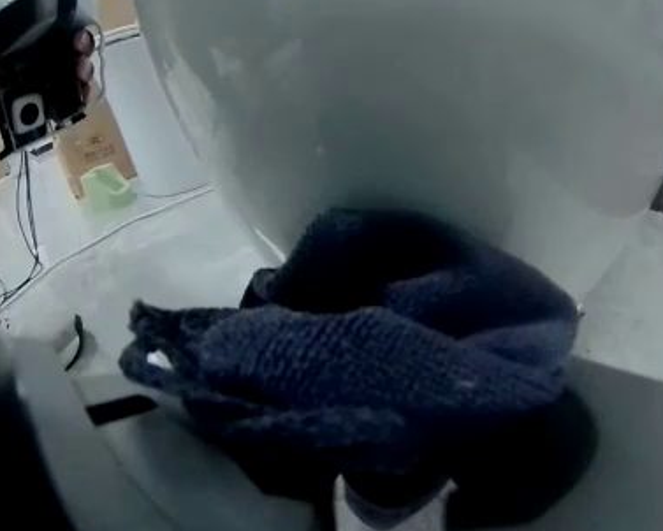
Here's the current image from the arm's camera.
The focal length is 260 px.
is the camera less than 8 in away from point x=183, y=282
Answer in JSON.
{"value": false}
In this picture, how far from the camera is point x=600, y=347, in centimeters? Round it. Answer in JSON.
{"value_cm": 21}
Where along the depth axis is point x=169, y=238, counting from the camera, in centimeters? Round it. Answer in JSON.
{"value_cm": 54}
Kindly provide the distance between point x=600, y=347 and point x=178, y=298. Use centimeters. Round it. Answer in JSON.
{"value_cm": 57}
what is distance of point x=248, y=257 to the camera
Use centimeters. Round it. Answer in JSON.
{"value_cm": 46}
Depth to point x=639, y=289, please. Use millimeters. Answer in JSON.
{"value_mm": 229}
